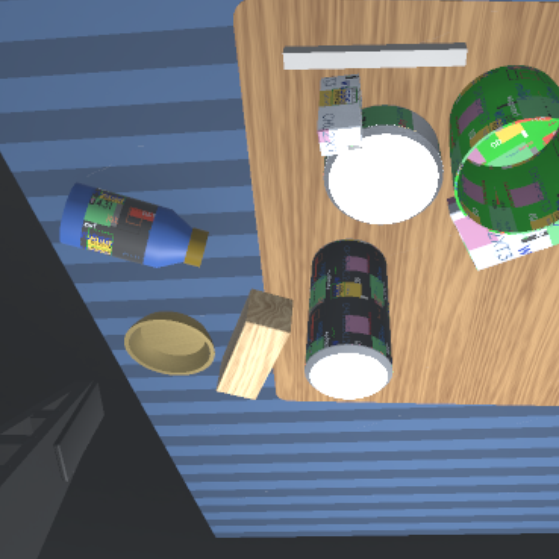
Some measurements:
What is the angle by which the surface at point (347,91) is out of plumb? 0 deg
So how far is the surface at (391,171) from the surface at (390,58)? 7.4 cm
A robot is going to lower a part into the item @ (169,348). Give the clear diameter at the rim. 7.9 cm
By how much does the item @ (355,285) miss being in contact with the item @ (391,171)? 4.0 cm
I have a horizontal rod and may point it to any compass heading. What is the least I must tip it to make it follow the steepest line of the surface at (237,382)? 0 deg
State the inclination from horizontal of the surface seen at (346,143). 0 deg
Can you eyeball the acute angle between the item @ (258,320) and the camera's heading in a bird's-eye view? 13 deg
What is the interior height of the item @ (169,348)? 1.7 cm
